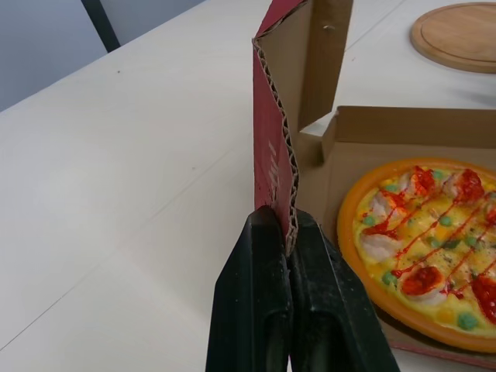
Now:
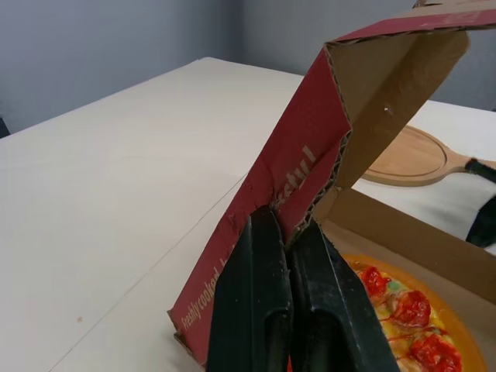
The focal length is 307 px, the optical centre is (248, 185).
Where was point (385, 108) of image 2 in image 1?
moved
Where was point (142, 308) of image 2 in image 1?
[237, 176]
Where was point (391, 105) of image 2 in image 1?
moved
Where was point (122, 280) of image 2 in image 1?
[219, 156]
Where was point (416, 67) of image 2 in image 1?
out of view
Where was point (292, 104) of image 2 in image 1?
on the gripper
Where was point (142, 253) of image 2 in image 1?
[234, 138]
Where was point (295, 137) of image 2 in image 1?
on the gripper
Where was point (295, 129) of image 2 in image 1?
on the gripper
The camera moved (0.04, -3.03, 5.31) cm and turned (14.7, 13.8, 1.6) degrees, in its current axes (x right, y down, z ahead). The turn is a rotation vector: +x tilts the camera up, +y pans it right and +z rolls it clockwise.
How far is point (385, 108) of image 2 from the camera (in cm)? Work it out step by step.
Match in image 1: it moved, so can't triangulate
Depth ≈ 22.1 cm
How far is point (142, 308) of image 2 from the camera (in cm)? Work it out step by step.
Match in image 1: (237, 176)
Lens distortion: small
Without the rotation = (237, 176) rotated by (-14.7, -13.8, -1.6) degrees = (160, 259)
Shift in y = 259 − 308 = -49 px
Pixels from centre = 259 − 185 = 74 px
Depth = (focal length × move down − pixels from centre × move ahead) ÷ shift = (307 × (-3.03) − 74 × 5.31) ÷ (-49) = (-930.21 − 392.94) ÷ (-49) = -1323.15 ÷ (-49) = 27.0 cm
